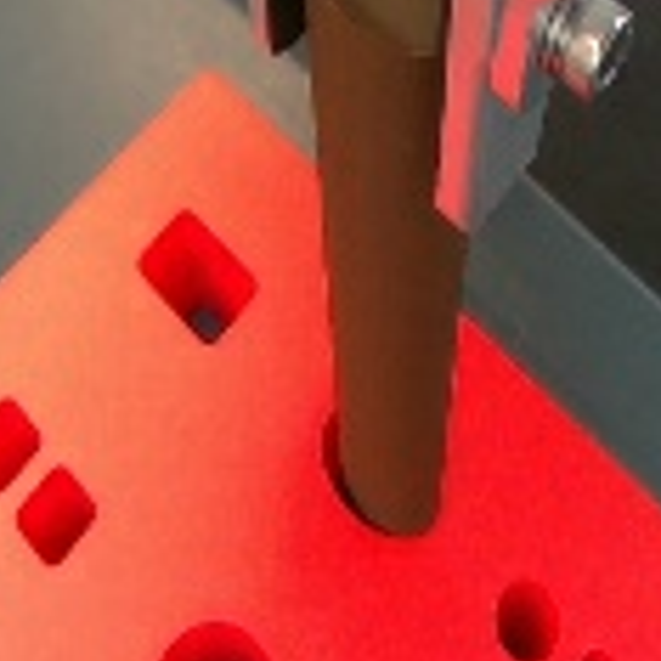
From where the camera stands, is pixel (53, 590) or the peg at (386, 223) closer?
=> the peg at (386, 223)
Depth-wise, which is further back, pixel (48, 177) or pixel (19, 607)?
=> pixel (48, 177)
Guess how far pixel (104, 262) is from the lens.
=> 285 mm
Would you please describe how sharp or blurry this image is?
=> The image is rather soft and blurry, with little fine detail.
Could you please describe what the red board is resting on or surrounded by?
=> The red board is surrounded by plain grey surfaces, with a darker area at the upper right.
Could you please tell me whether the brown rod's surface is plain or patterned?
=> Plain, without a pattern
